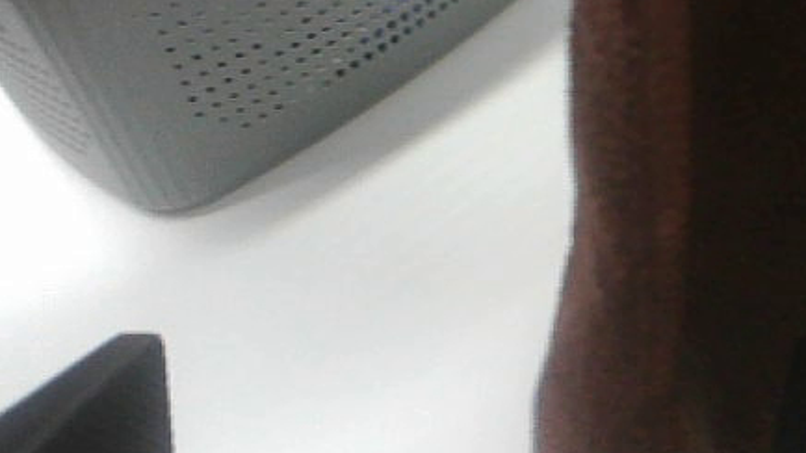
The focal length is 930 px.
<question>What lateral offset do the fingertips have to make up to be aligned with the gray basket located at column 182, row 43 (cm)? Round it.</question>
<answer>Left by 11 cm.</answer>
